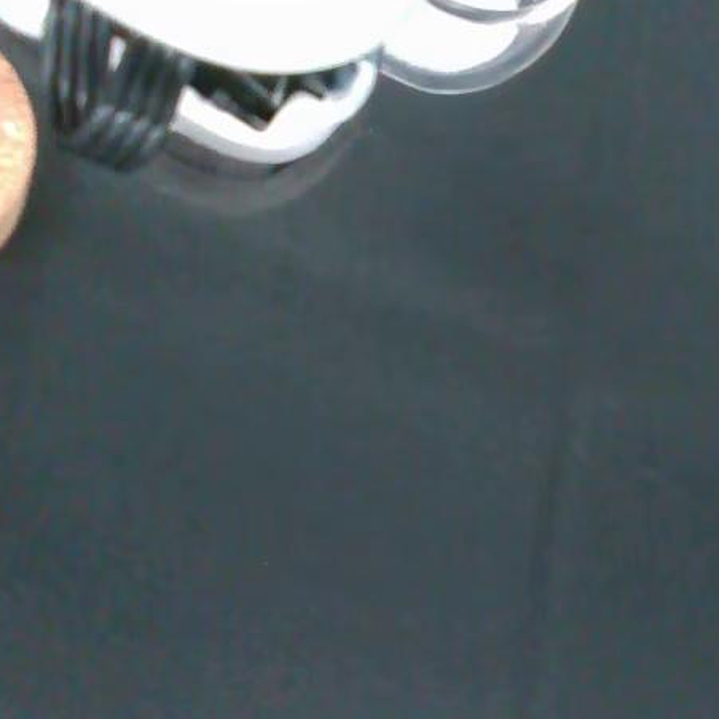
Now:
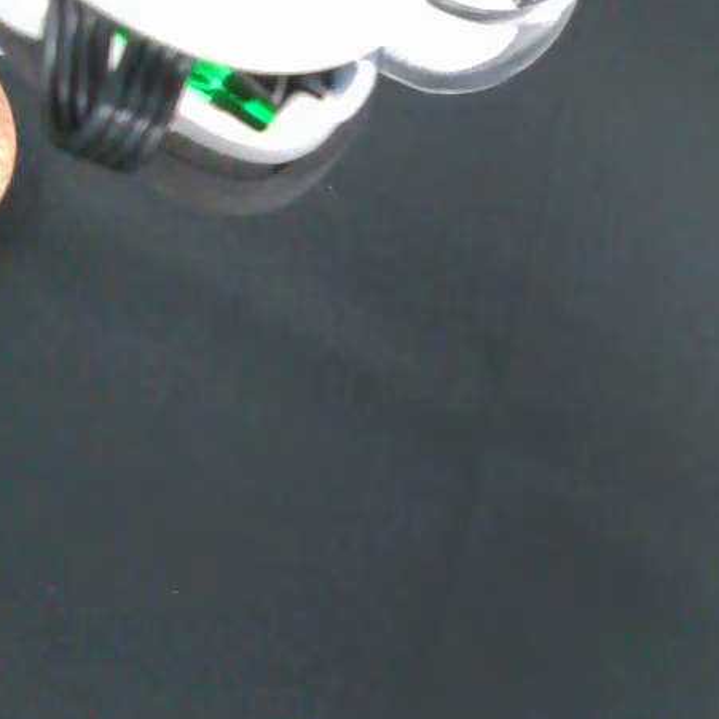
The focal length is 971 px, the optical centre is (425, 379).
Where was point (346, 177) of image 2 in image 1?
[384, 114]
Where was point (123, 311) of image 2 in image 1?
[170, 282]
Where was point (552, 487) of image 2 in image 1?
[643, 410]
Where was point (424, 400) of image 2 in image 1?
[494, 336]
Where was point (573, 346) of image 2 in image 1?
[650, 260]
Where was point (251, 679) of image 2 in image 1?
[347, 637]
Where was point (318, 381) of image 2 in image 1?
[379, 329]
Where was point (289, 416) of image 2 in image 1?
[353, 369]
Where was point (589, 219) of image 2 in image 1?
[652, 122]
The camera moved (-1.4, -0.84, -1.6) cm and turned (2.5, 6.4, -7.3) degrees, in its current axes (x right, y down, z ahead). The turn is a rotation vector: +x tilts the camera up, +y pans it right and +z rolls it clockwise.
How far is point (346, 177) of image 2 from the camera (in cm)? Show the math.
Same point in image 1: (384, 114)
Lens distortion: small
Without the rotation = (384, 114) rotated by (-2.5, -6.4, 7.3) degrees = (307, 147)
Disparity in x = 307 − 346 = -39 px
Pixels from centre = 307 − 425 = -118 px
Depth = (focal length × move right − pixels from centre × move ahead) ÷ disparity = (971 × (-1.4) − (-118) × (-1.6)) ÷ (-39) = (-1359.4 − 188.8) ÷ (-39) = -1548.2 ÷ (-39) = 39.7 cm
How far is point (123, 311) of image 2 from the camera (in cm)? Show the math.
Same point in image 1: (170, 282)
Lens distortion: small
Without the rotation = (170, 282) rotated by (-2.5, -6.4, 7.3) degrees = (64, 282)
Disparity in x = 64 − 123 = -59 px
Pixels from centre = 64 − 425 = -361 px
Depth = (focal length × move right − pixels from centre × move ahead) ÷ disparity = (971 × (-1.4) − (-361) × (-1.6)) ÷ (-59) = (-1359.4 − 577.6) ÷ (-59) = -1937 ÷ (-59) = 32.8 cm
